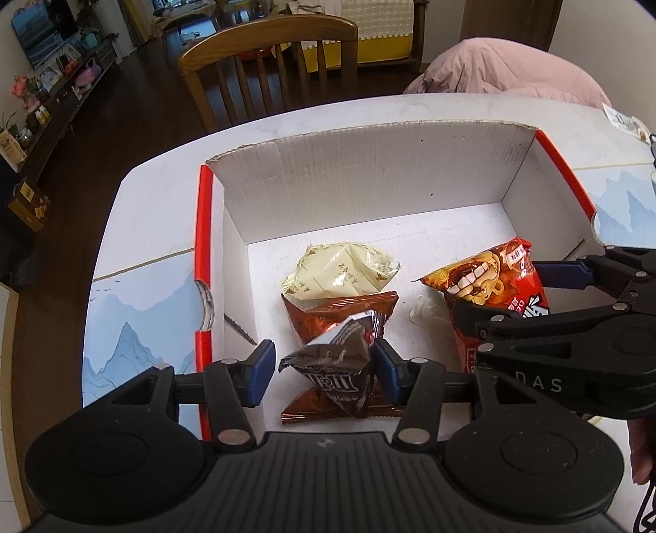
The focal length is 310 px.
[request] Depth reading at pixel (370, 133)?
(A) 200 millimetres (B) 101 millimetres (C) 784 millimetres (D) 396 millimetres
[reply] A
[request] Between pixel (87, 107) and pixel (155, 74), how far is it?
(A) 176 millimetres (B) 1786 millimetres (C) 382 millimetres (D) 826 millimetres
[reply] D
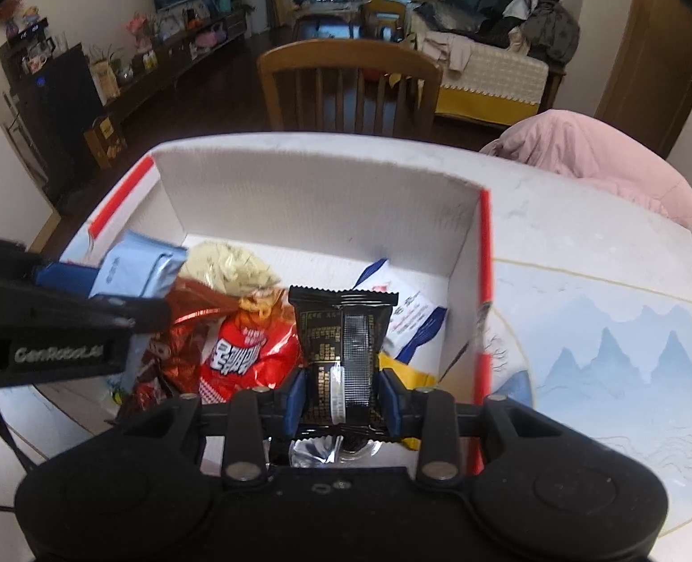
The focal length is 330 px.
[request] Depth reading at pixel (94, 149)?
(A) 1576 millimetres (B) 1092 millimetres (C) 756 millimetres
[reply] A
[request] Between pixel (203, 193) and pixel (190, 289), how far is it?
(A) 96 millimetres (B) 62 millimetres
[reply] A
